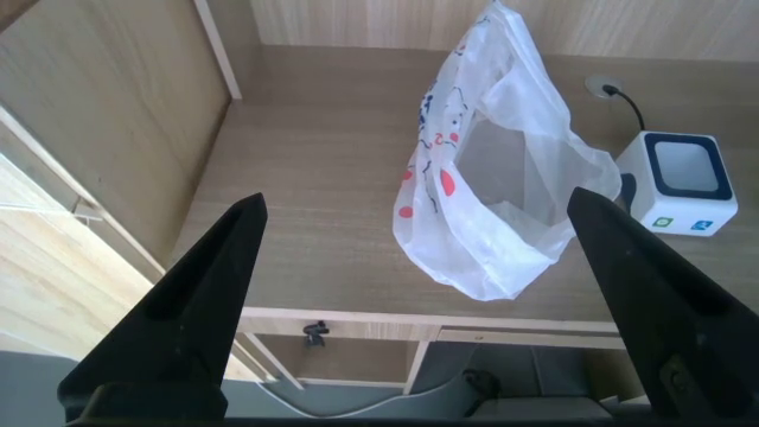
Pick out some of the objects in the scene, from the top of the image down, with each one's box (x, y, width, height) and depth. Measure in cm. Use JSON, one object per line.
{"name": "white plastic bag", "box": [394, 1, 226, 299], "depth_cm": 52.0}
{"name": "white cube device", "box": [617, 132, 121, 104], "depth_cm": 44.4}
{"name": "small black clamp", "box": [304, 320, 26, 28], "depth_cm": 46.1}

